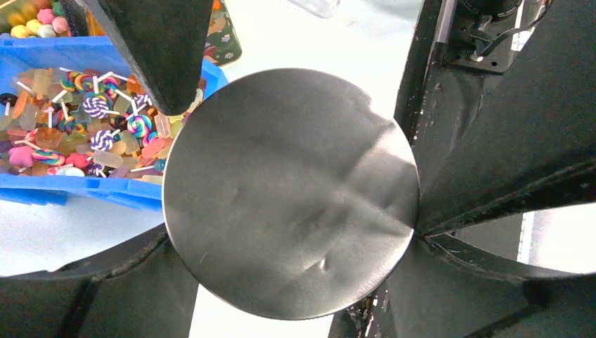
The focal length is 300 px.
depth reading for the round metal disc at (x=288, y=191): 9.3 centimetres
true width of the round metal disc at (x=288, y=191): 7.9 centimetres
